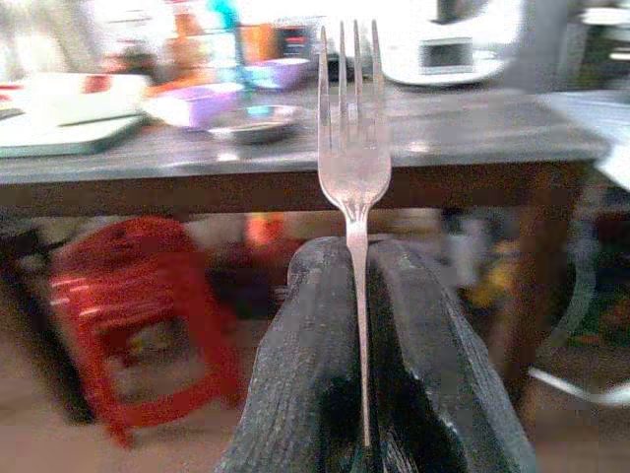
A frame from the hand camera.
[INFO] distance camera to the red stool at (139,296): 85.0 cm.
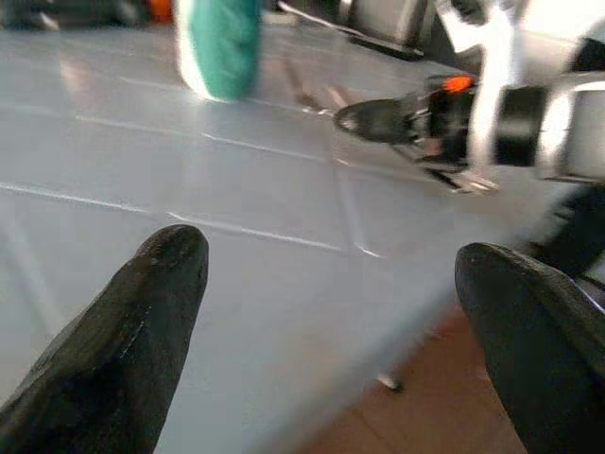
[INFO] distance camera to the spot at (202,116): 33.1 cm.
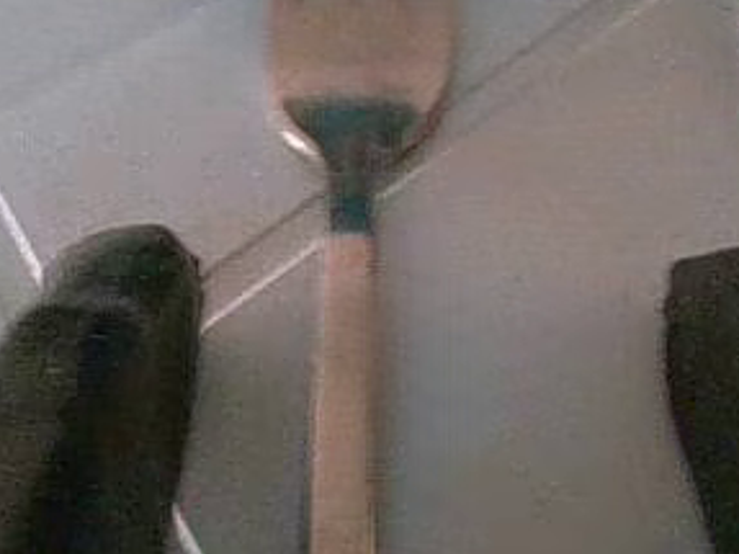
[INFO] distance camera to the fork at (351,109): 11.7 cm.
